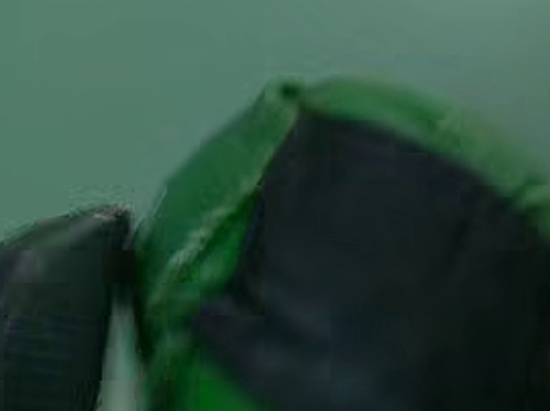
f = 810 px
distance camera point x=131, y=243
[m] 0.096
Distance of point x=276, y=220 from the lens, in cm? 9.0
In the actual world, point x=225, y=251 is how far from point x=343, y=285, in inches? 0.6
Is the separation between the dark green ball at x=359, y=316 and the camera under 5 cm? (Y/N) N.
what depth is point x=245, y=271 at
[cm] 9.0
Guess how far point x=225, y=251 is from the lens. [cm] 9.2
